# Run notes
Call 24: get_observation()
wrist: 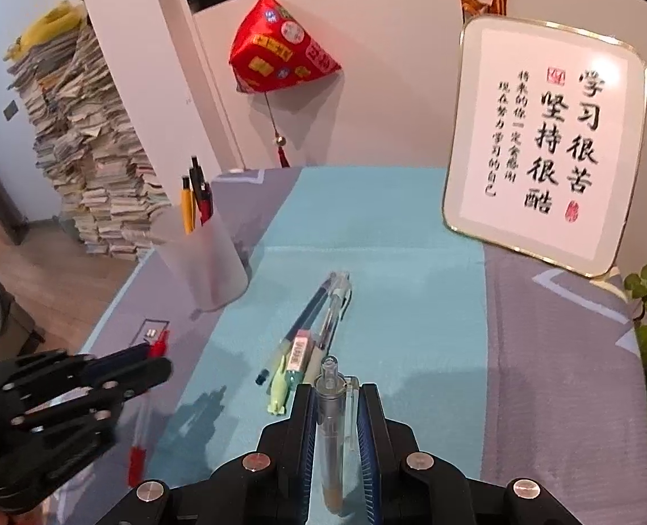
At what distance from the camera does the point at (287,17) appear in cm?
50.3
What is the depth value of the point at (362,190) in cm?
45.6
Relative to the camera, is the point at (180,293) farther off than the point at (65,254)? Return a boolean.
False
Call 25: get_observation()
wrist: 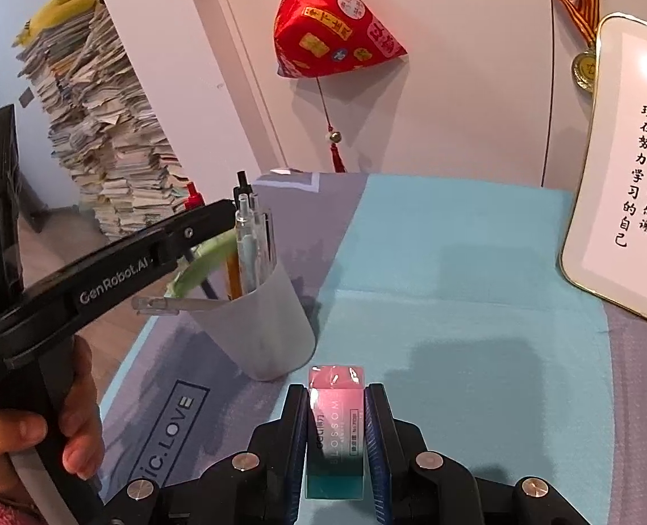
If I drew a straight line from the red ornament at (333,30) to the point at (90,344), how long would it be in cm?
134.0
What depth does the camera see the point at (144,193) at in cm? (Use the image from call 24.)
110.9
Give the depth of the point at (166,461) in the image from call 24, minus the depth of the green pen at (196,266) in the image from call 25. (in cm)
3.4
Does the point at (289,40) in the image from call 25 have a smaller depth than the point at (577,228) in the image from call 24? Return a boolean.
False
